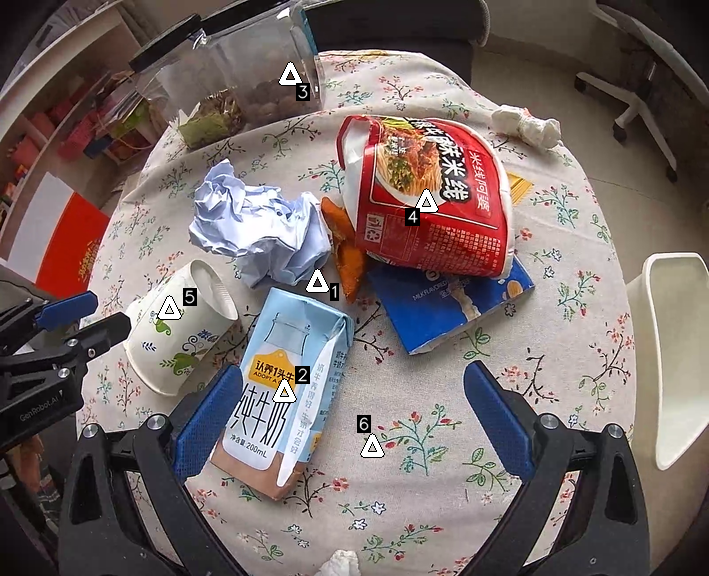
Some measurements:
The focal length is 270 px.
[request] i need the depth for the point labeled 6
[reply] 148 millimeters
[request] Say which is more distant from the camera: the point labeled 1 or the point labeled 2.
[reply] the point labeled 1
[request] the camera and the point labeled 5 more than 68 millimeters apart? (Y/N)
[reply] Y
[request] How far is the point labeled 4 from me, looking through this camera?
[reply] 125 millimeters
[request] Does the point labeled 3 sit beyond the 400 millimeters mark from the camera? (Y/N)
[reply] N
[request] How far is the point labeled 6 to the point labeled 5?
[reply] 149 millimeters
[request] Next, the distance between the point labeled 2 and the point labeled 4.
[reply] 126 millimeters
